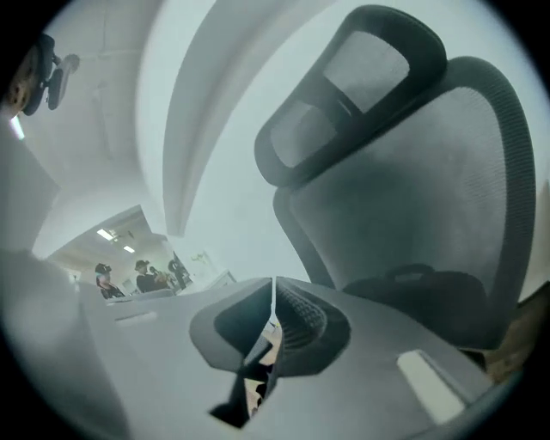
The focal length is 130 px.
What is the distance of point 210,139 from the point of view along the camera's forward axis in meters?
0.522

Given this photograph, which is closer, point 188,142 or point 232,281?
point 188,142

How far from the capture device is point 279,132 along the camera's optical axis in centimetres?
25.5

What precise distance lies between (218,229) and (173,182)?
0.490m

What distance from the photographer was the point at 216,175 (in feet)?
1.963

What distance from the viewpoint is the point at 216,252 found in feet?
3.145

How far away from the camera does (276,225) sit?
0.486m

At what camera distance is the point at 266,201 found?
46.8 cm

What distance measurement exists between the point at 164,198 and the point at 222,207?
0.628 m

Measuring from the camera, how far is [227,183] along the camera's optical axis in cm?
57.0

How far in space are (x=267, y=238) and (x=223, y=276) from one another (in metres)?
0.679

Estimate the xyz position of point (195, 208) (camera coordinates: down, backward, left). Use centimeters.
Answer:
(-6.7, -90.2, 61.3)

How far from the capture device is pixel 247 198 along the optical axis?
0.526 m

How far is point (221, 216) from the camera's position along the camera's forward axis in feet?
2.323

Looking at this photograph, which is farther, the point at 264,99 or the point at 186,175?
the point at 186,175

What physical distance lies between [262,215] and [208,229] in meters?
0.586

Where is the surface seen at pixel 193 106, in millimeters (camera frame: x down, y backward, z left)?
(-477, -404, 354)

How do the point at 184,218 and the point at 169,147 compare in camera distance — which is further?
the point at 184,218

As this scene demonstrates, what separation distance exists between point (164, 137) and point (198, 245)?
1.056 meters

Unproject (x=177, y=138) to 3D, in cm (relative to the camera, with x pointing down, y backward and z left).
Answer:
(-39.2, -49.9, 49.0)

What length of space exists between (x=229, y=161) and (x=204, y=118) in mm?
276

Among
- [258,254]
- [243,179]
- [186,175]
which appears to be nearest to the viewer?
[243,179]

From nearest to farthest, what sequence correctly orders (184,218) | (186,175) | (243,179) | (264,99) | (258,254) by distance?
(264,99)
(243,179)
(258,254)
(186,175)
(184,218)
